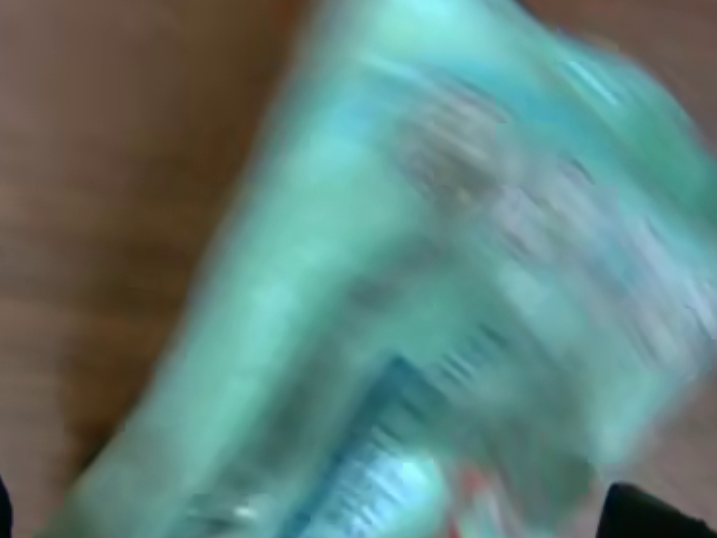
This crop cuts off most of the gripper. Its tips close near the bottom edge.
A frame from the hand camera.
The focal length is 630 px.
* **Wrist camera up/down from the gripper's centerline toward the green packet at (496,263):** up
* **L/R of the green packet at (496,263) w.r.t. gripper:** right
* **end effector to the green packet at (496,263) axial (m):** 0.020
